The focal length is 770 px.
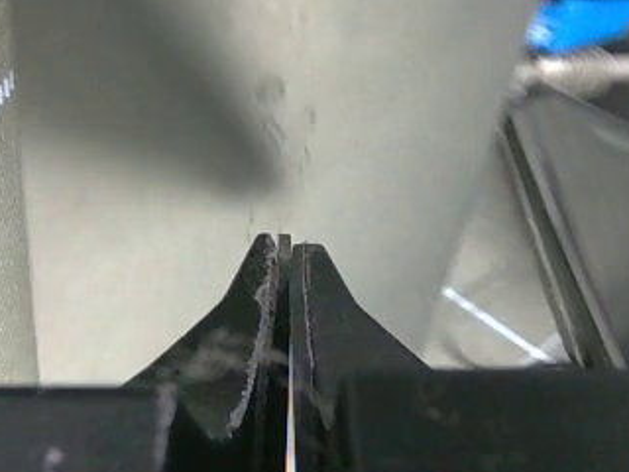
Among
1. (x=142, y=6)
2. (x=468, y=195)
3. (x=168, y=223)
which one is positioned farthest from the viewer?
(x=468, y=195)

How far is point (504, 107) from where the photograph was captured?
0.16 m

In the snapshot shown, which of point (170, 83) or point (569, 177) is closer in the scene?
point (170, 83)

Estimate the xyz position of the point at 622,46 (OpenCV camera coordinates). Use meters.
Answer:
(0.081, -0.050, 0.198)

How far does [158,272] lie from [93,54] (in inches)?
2.08

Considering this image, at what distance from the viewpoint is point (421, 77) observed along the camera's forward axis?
150 mm

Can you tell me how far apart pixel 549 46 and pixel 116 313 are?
0.367ft

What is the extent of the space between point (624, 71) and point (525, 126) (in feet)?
0.14

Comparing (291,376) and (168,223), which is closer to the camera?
(291,376)

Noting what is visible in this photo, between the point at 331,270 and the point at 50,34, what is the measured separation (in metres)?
0.06

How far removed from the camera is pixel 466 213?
0.18m

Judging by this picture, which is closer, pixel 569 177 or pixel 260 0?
pixel 260 0

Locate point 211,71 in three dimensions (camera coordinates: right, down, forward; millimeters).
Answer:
(-18, -29, 134)

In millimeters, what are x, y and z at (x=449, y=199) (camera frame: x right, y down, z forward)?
(30, -8, 175)

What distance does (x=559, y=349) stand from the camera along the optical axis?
0.29m

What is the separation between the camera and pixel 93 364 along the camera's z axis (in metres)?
0.17

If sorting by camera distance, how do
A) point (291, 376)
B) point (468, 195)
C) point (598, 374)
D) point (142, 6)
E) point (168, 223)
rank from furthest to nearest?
1. point (468, 195)
2. point (168, 223)
3. point (142, 6)
4. point (291, 376)
5. point (598, 374)

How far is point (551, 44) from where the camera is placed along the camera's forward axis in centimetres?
17.0

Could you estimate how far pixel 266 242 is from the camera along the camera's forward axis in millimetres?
145

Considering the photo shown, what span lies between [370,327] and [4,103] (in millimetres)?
97

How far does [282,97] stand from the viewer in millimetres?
142

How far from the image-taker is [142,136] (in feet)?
0.45

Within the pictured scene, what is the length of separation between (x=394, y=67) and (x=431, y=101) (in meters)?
0.01
